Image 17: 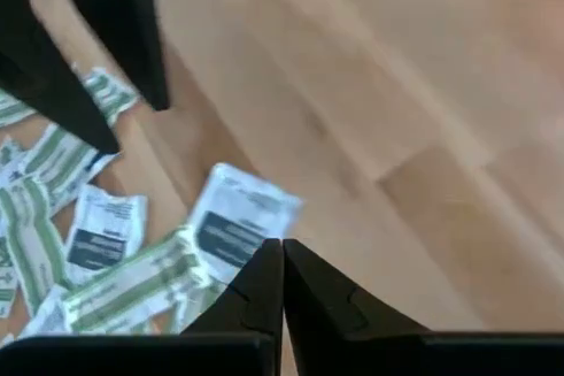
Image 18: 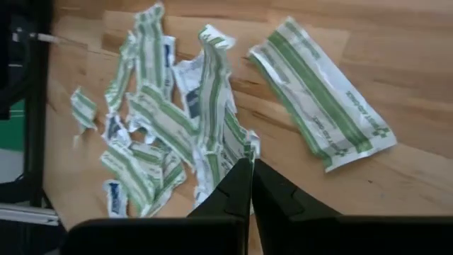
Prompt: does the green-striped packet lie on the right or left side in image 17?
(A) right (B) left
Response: B

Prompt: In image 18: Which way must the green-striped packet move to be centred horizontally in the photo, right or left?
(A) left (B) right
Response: A

